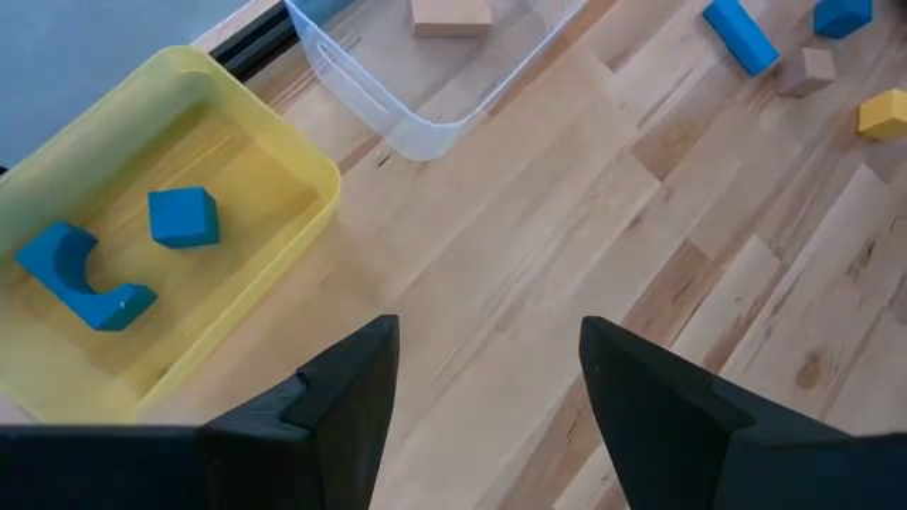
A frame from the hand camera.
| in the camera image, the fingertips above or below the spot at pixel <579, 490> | Above |
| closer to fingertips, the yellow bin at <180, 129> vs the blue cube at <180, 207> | The blue cube |
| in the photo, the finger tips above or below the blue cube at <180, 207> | Below |
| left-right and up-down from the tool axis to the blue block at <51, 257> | 233 mm left, then 29 mm down |
